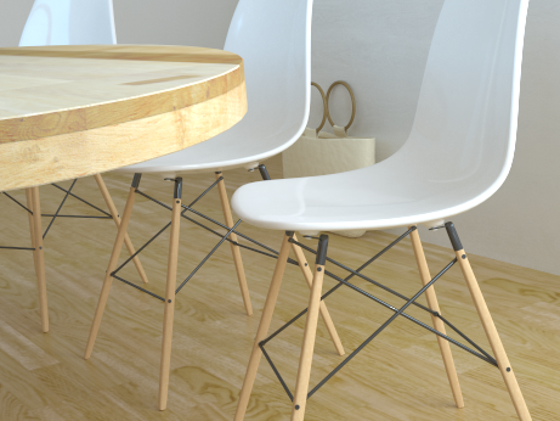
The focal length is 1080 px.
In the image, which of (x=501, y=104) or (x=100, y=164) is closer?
(x=100, y=164)

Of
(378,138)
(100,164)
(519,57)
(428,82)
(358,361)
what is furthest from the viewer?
(378,138)

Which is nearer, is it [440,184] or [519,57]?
[519,57]

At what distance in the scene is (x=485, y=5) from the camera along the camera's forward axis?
5.90 ft

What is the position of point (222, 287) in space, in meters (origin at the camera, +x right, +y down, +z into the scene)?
(-0.16, 0.21, 3.04)

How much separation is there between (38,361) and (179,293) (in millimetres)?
551

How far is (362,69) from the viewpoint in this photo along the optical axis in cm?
344

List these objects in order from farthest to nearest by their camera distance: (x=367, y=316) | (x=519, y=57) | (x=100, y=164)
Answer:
(x=367, y=316)
(x=519, y=57)
(x=100, y=164)

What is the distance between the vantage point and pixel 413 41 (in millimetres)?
3196

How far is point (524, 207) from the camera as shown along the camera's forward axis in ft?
9.64

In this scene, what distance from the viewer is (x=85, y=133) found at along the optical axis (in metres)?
1.02

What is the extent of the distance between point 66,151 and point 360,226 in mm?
647

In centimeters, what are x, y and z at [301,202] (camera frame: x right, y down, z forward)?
(4, -1, 183)

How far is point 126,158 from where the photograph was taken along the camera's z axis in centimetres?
106

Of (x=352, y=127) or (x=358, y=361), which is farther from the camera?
(x=352, y=127)

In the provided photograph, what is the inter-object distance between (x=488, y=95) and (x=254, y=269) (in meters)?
1.55

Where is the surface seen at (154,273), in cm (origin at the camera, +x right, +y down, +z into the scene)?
(-37, 18, 325)

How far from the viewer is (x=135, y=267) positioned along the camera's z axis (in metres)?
3.34

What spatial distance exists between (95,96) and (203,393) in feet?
4.20

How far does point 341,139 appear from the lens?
3391mm

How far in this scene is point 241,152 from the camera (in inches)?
95.9

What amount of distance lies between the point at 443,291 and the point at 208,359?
694 millimetres

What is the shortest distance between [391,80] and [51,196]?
6.23 ft
